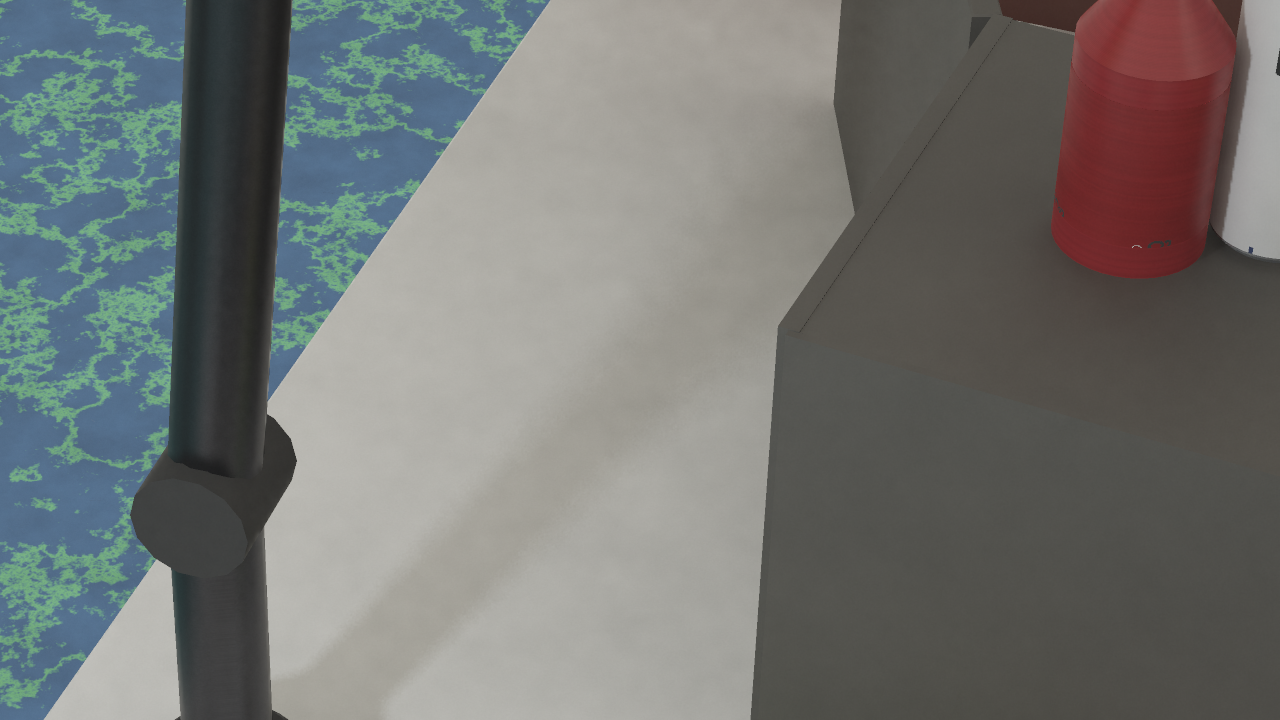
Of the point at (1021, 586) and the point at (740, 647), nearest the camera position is the point at (1021, 586).
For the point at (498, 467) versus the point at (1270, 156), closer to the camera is the point at (1270, 156).
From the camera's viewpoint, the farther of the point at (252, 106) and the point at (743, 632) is the point at (743, 632).
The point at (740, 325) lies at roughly 190 cm from the camera.
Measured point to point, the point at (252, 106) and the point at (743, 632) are 47 cm apart.
